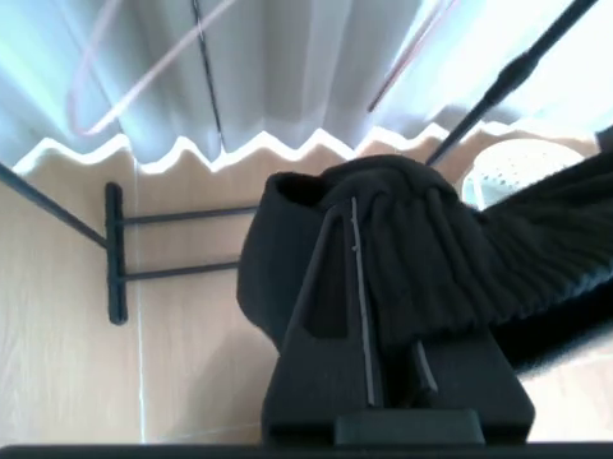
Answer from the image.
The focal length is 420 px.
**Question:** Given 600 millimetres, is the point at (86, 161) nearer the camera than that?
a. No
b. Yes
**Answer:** a.

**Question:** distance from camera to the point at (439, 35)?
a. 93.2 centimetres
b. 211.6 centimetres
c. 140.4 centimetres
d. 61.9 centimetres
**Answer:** a.

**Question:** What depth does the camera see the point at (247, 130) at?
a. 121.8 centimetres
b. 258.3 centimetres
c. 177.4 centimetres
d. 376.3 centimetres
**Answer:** a.

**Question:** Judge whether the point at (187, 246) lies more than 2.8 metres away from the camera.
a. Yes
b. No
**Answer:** b.

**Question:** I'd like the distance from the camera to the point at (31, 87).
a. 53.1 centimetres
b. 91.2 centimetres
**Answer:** b.

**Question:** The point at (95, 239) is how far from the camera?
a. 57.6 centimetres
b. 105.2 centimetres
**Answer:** b.

